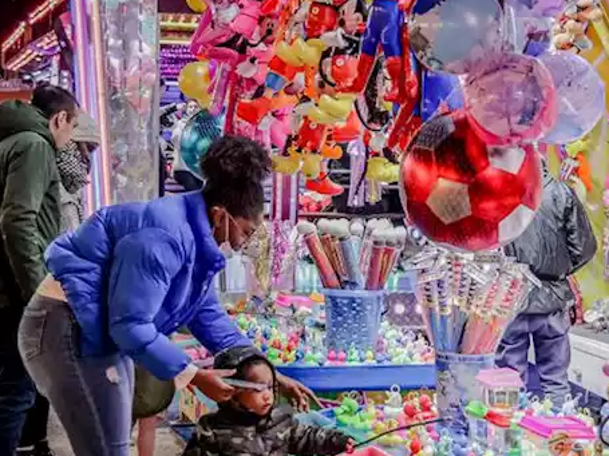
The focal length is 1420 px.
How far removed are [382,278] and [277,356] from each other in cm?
61

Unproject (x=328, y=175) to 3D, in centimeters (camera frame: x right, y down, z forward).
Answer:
(14, -30, 799)

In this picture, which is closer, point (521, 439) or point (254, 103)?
point (521, 439)

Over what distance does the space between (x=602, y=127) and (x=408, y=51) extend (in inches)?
172

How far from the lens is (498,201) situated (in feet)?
14.0

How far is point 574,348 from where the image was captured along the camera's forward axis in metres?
8.12

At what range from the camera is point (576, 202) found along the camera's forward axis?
24.5 ft

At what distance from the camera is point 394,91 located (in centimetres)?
515

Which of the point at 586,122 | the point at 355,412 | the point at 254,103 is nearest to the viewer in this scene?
the point at 586,122

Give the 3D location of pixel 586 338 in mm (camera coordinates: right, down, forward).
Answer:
(1628, 639, 8134)

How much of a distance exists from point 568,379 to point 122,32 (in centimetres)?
376

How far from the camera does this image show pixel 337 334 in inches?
258

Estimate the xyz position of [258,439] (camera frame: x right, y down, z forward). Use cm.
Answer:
(-15, 70, 479)

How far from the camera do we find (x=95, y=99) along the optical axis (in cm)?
974

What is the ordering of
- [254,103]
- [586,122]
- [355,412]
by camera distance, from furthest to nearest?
1. [254,103]
2. [355,412]
3. [586,122]

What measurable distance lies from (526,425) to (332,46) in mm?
2083

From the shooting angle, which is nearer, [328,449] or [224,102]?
[328,449]

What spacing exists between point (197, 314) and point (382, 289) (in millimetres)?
1980

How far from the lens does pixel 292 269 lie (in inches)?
293

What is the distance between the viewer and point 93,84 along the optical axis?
9.91 metres

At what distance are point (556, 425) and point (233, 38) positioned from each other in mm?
3149

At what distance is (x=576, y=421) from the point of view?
477 cm

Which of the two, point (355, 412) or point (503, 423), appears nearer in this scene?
point (503, 423)
